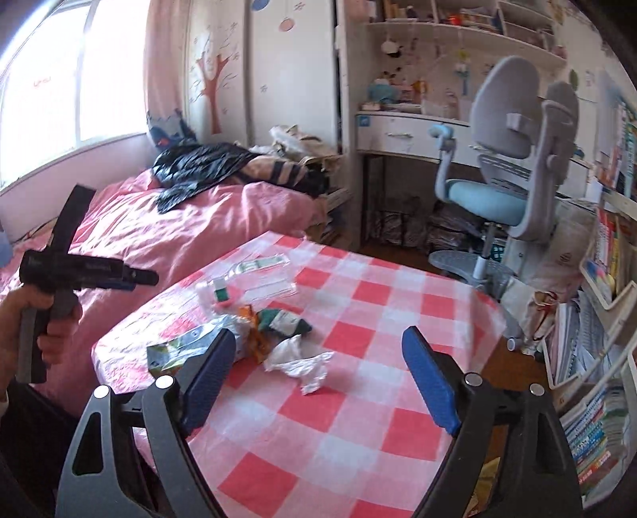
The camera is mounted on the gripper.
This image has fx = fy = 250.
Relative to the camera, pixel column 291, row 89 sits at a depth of 1.05 m.
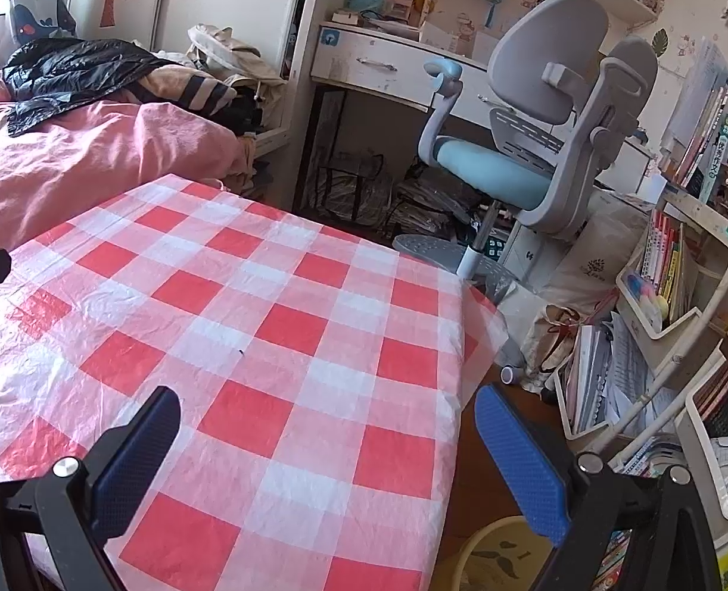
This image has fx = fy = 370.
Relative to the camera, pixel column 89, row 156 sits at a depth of 0.43 m.
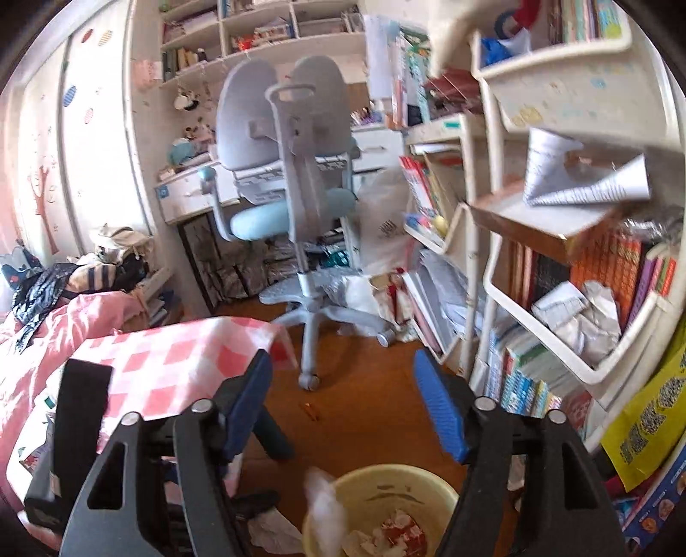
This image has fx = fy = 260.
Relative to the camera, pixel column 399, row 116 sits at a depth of 0.55 m.
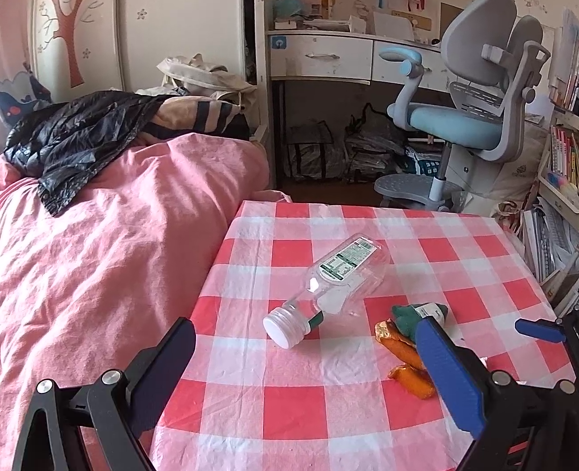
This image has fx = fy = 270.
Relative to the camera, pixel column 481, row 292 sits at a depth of 0.31 m.
